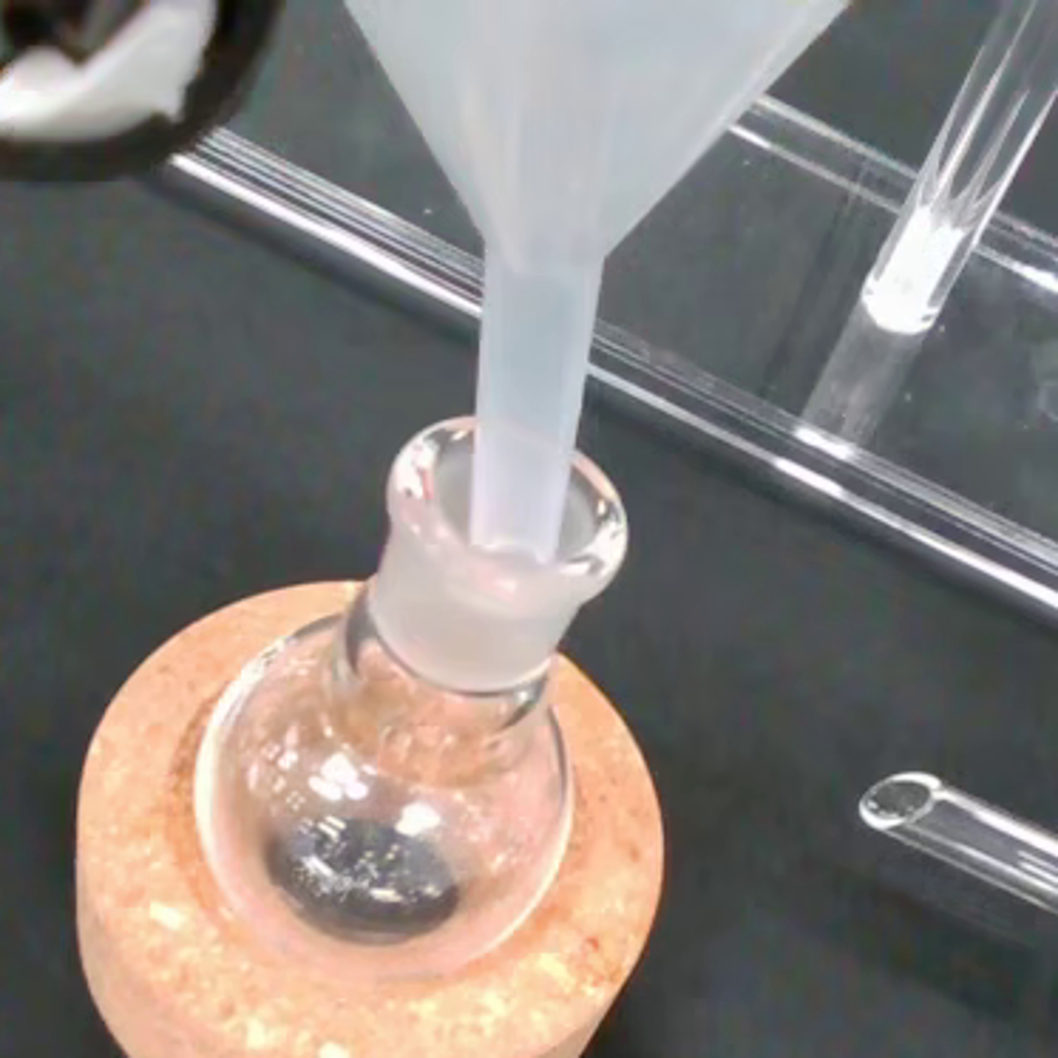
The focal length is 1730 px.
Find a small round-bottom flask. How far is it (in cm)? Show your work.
Pixel: (384, 772)
Edges: (251, 666), (557, 727)
Size in the image = √((557 − 251)² + (727 − 666)²) = 312 px
Physical size ≈ 4.0 cm
Depth = focal length × physical size ÷ size in the image = 1730 × 4.0 ÷ 312 = 22.2 cm
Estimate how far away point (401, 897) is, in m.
0.22
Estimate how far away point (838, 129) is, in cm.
39.7
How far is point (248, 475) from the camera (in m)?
0.30
